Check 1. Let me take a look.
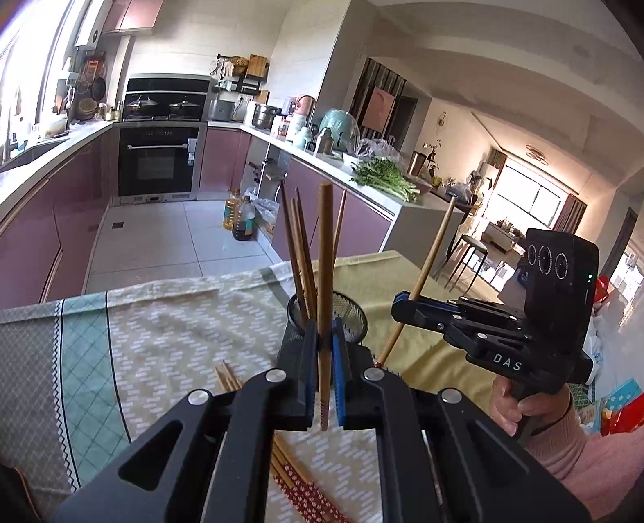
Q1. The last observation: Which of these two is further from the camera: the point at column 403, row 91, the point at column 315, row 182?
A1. The point at column 403, row 91.

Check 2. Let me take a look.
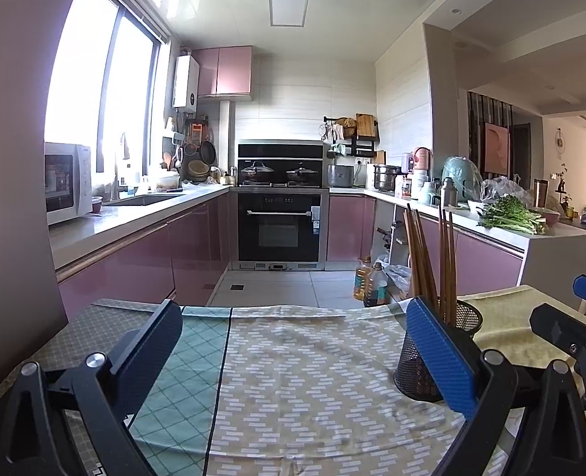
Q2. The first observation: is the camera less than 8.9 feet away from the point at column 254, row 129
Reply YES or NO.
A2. YES.

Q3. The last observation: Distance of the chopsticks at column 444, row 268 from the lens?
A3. 1.0 feet.

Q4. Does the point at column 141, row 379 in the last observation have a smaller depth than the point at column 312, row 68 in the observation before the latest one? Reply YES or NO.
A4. YES.

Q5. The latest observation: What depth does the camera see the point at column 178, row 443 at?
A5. 0.6 feet.

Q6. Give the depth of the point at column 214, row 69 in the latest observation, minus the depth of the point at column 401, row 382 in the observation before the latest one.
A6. 7.6 feet.

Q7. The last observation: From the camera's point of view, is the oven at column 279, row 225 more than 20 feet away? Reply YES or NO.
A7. NO.

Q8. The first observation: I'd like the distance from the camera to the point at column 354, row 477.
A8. 0.6 feet.

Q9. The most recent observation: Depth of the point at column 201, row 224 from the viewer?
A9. 5.5 feet.

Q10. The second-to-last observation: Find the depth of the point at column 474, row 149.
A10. 17.0 feet.

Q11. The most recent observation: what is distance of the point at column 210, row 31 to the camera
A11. 6.5 feet.

